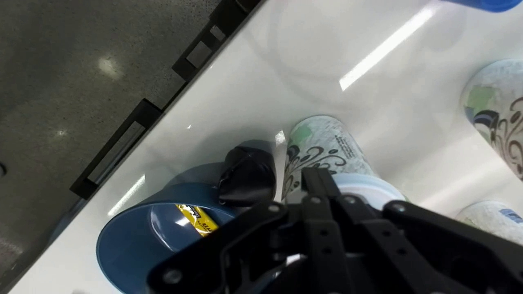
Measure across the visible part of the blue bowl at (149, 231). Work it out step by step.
Actual size ≈ 13.8 cm
Edge pixels: (105, 275), (210, 186)
Apparent size = √((210 - 105)² + (275 - 186)²) = 138 px
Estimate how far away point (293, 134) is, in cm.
27.2
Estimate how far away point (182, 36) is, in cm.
101.6
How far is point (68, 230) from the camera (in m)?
0.36
